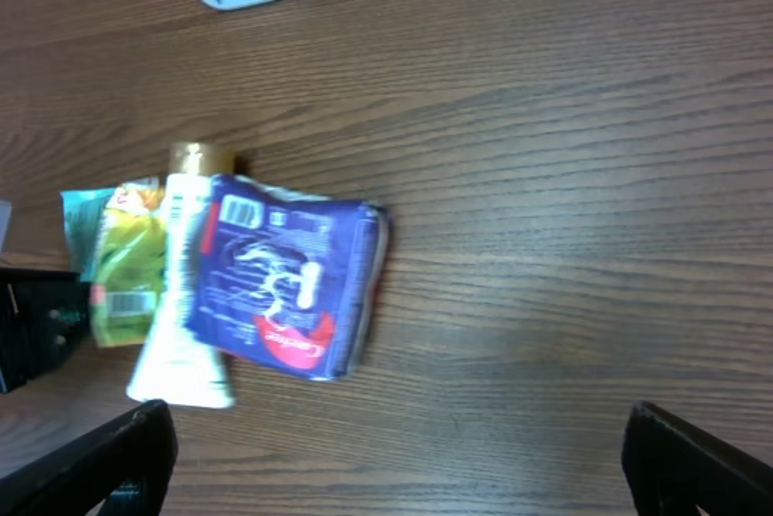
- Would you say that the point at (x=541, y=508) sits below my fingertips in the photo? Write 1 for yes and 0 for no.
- 1
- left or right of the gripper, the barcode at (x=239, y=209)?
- left
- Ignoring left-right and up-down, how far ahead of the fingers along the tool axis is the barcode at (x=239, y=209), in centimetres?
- 24.0 cm
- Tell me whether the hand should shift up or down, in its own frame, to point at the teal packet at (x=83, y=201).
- down
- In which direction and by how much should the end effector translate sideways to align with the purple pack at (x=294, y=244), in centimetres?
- 7.1 cm to the left
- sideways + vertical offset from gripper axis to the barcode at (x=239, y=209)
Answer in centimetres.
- 11.3 cm to the left; 3.6 cm down
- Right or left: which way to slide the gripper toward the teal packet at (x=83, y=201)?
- left
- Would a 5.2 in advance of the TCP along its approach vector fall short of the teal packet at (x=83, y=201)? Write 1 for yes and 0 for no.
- 1
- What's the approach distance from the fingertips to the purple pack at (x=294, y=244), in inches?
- 8.5 in
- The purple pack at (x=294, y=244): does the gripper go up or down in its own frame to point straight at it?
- down
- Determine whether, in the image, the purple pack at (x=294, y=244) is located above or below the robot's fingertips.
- above
